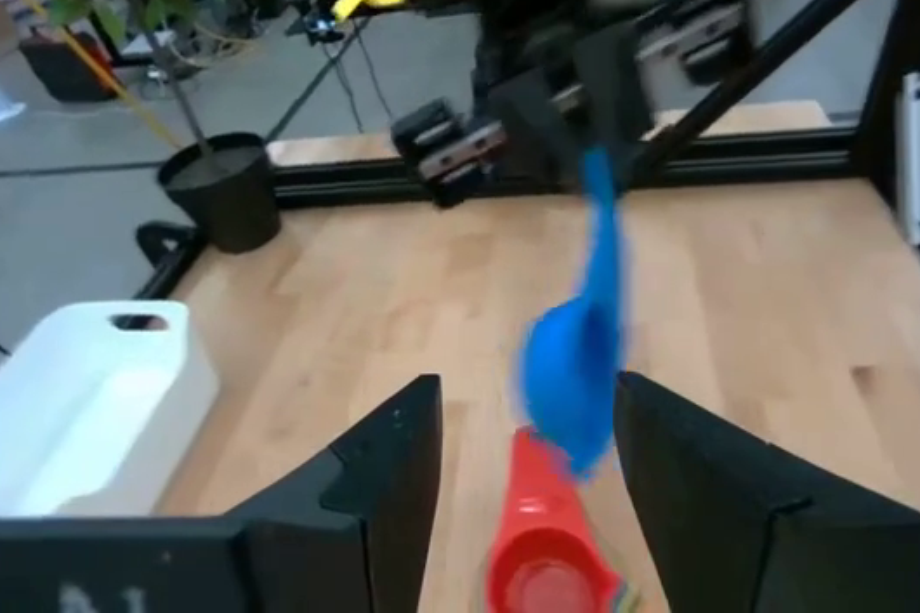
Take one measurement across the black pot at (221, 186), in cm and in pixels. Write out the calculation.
Physical span ≈ 10.3 cm
Edge pixels: (210, 161), (241, 251)
Apparent span = √((241 - 210)² + (251 - 161)²) = 95 px
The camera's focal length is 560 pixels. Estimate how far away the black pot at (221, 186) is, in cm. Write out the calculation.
Distance = focal length × physical span / apparent span = 560 × 10.3 / 95 = 60.7 cm
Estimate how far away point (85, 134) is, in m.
3.50
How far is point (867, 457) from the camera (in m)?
0.36
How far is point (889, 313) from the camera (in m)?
0.45
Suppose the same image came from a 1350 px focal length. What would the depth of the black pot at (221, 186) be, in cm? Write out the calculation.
Distance = focal length × physical span / apparent span = 1350 × 10.3 / 95 = 146.4 cm
